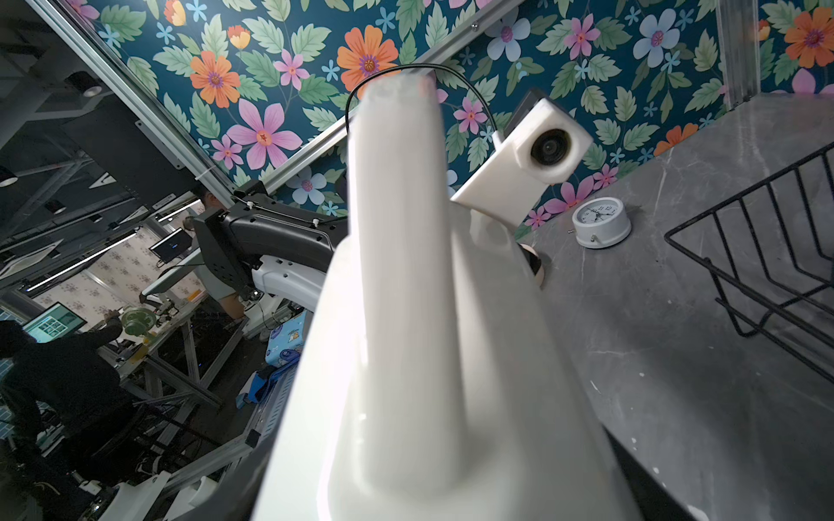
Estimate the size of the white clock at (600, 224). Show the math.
Physical size ≈ 9.2 cm
Opposite edges: (593, 199), (608, 246)
Size in pixels = √((608 - 593)² + (246 - 199)²) = 49 px
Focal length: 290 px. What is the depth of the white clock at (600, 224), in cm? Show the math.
Depth = focal length · physical size / size in pixels = 290 · 9.2 / 49 = 54.4 cm
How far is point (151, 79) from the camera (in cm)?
55.2
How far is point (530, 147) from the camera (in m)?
0.170
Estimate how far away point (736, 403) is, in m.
0.274
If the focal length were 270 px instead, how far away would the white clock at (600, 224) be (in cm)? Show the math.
Depth = focal length · physical size / size in pixels = 270 · 9.2 / 49 = 50.7 cm
